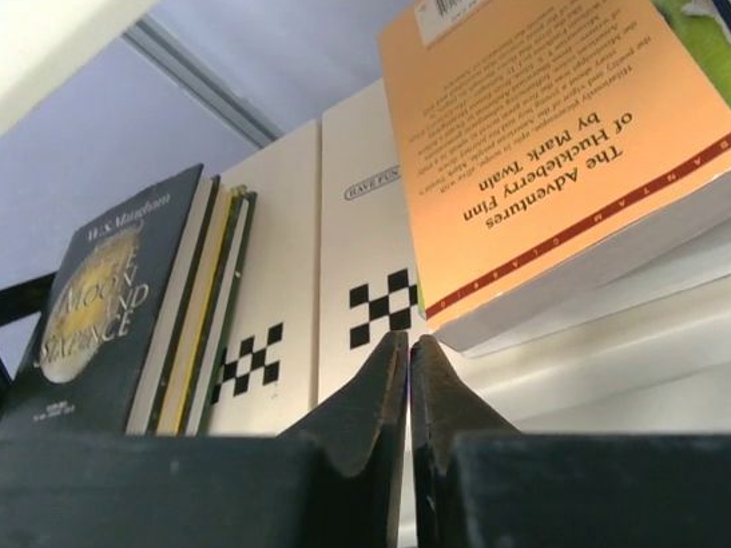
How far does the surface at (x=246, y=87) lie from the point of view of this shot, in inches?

28.1 inches

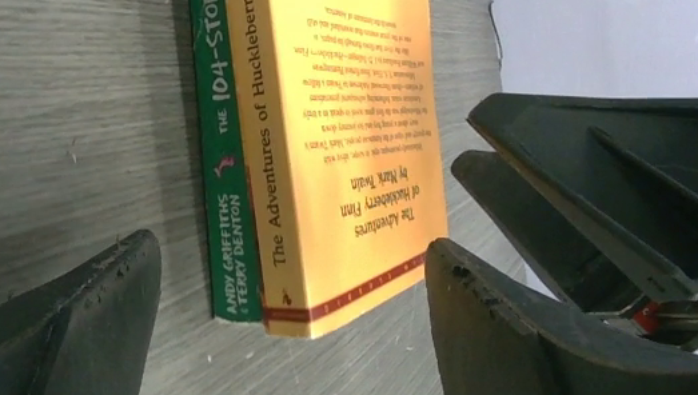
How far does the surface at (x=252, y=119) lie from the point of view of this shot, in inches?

6.9 inches

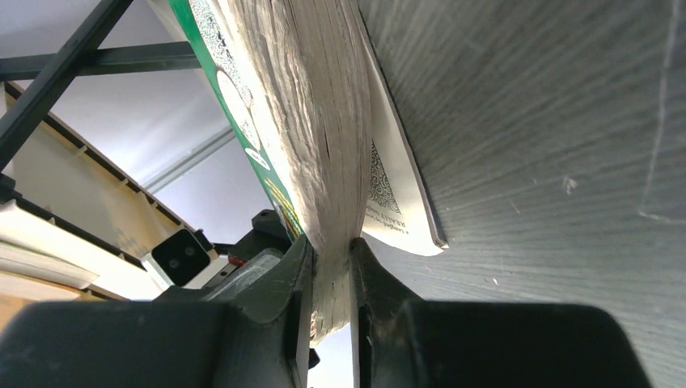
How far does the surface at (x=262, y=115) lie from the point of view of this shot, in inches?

4.5 inches

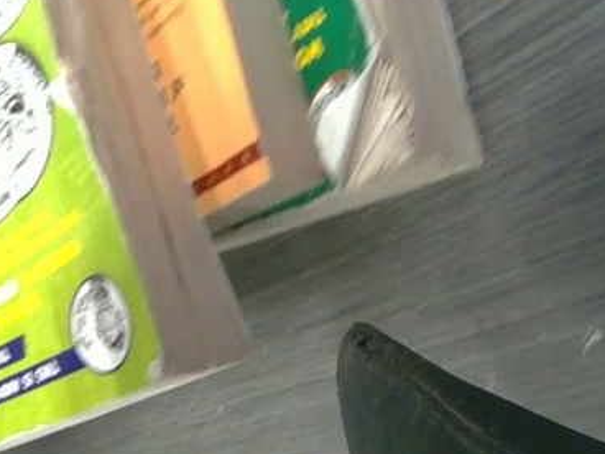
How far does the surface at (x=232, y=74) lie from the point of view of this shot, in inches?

6.6 inches

